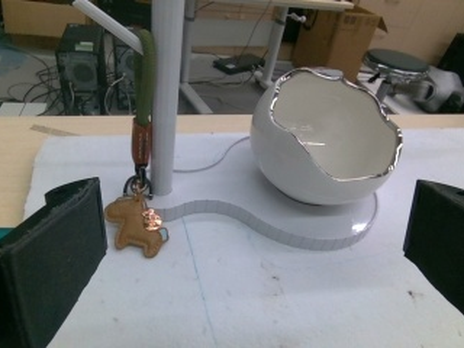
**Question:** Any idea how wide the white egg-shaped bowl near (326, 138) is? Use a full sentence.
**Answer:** The breadth of the white egg-shaped bowl near (326, 138) is about 127 millimeters.

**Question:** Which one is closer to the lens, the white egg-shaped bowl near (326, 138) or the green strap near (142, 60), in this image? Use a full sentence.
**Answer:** In the comparison between the white egg-shaped bowl near (326, 138) and the green strap near (142, 60), the closer to the camera is the green strap.

